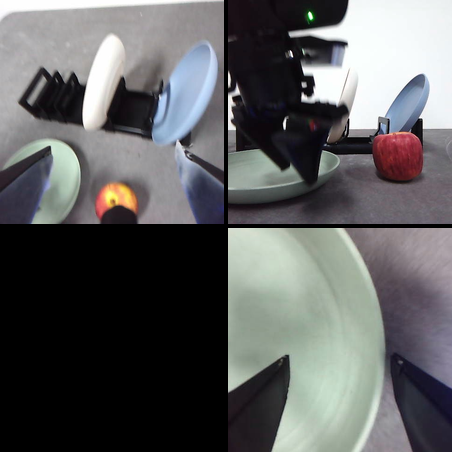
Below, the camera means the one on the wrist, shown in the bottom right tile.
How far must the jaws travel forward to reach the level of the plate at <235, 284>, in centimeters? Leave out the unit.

4.1

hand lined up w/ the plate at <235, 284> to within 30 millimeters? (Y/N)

N

